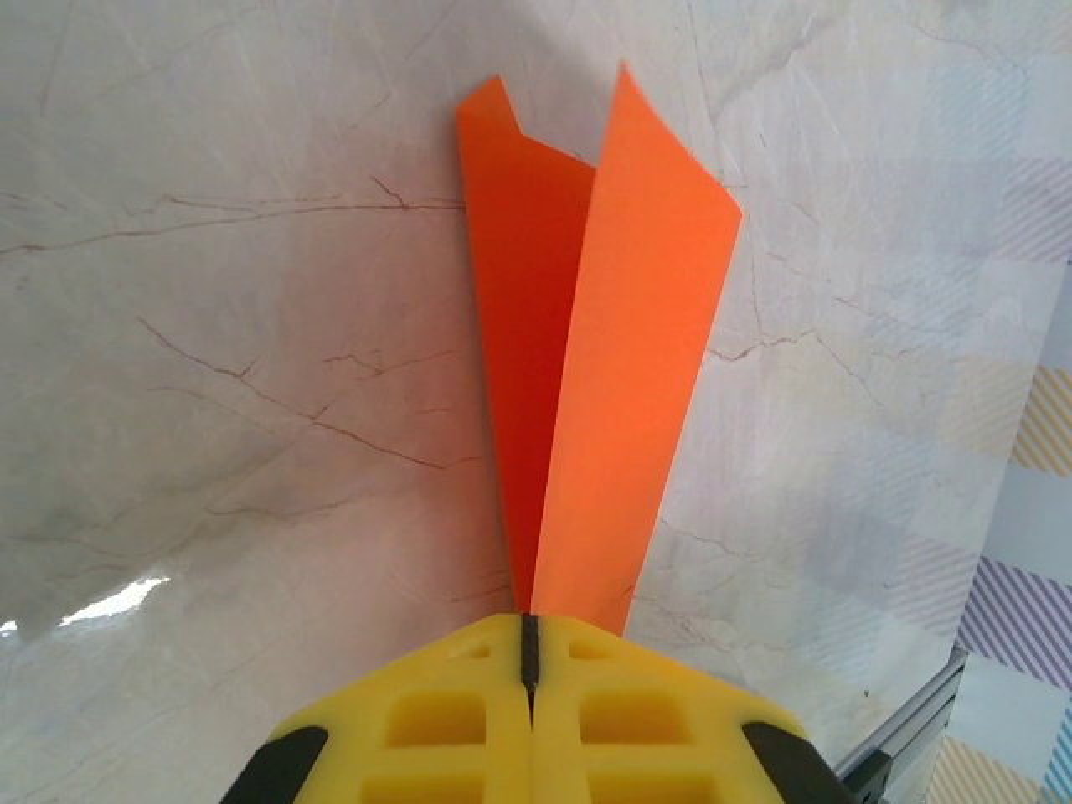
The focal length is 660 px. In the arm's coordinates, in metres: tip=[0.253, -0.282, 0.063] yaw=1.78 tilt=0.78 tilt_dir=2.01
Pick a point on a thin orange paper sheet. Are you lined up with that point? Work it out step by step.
Thin orange paper sheet: pixel (600, 275)
Where the gripper would land if lowered straight down: (361, 541)
Offset right in the picture ≈ 0.043 m
Offset up in the picture ≈ 0.048 m
Picture right, in the arm's axes = (cos(yaw), sin(yaw)) = (cos(1.78), sin(1.78)) = (-0.208, 0.978)
Picture up, in the arm's axes = (-sin(yaw), cos(yaw)) = (-0.978, -0.208)
Move = offset right × picture right + offset up × picture up = 0.043 × (-0.208, 0.978) + 0.048 × (-0.978, -0.208) = (-0.056, 0.032) m
Target = tip + move = (0.253, -0.282) + (-0.056, 0.032) = (0.197, -0.250) m
Length of the move = √((-0.056)² + 0.032²) = 0.064 m
Lined up (within 0.02 m)? 0.064 ≥ 0.02, so no
